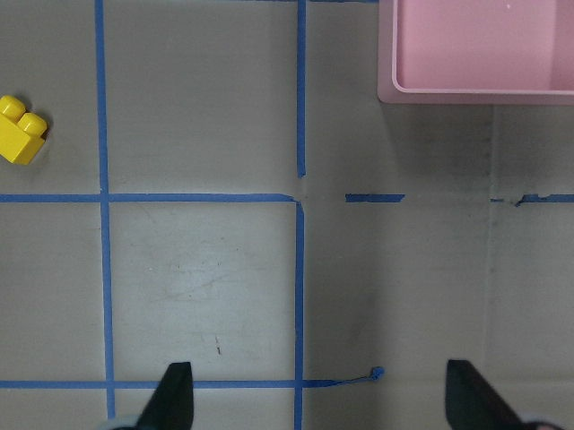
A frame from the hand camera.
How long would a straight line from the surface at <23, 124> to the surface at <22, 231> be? Approx. 131 mm.
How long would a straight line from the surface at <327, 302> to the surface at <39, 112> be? Approx. 422 mm.
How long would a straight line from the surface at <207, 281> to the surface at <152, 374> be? Approx. 141 mm.
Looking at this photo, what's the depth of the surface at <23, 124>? Approx. 474 mm.
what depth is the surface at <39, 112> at Approx. 500 mm.
